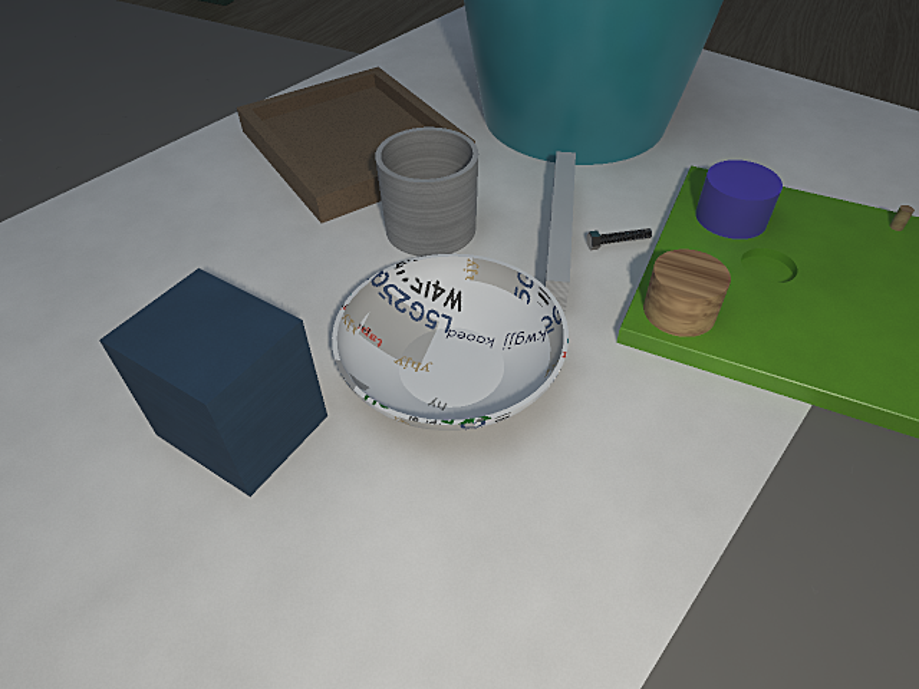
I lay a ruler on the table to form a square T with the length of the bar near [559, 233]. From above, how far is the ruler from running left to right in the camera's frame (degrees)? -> 9
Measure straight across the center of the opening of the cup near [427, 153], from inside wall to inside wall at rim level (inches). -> 1.9
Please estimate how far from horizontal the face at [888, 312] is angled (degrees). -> 0
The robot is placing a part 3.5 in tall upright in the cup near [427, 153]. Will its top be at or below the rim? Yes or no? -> No
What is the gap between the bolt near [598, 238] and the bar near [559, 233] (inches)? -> 0.4
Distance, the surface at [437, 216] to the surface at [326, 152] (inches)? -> 5.0
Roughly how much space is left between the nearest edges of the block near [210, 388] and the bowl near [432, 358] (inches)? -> 0.4
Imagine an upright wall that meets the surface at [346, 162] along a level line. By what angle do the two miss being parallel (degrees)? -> 90
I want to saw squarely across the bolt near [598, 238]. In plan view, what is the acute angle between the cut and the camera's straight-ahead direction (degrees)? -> 10
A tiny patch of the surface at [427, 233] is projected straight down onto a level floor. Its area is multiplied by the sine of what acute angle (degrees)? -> 1
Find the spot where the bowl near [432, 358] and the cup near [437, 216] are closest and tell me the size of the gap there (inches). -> 1.2
